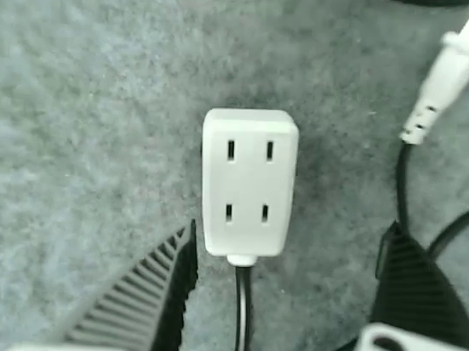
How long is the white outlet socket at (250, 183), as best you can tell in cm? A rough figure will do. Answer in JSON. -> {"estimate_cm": 5}
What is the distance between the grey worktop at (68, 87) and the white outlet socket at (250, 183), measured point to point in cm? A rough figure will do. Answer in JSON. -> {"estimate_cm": 7}
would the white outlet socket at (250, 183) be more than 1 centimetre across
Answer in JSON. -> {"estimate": true}
